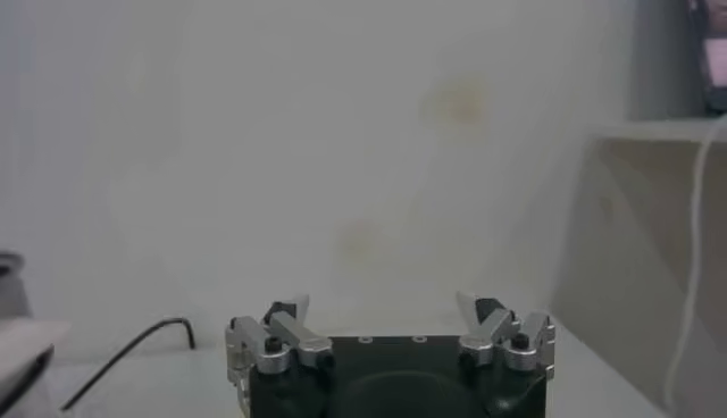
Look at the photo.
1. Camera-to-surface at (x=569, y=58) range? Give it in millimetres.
about 528 millimetres
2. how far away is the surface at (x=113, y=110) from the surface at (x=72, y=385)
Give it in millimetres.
about 370 millimetres
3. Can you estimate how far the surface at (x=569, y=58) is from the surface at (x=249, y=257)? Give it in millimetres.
about 541 millimetres
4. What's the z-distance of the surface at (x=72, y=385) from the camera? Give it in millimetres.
about 493 millimetres
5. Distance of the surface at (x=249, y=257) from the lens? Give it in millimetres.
about 544 millimetres
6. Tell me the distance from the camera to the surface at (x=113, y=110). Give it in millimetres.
about 496 millimetres
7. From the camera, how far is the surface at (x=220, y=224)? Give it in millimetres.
about 533 millimetres
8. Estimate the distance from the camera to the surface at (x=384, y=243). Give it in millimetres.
about 554 millimetres
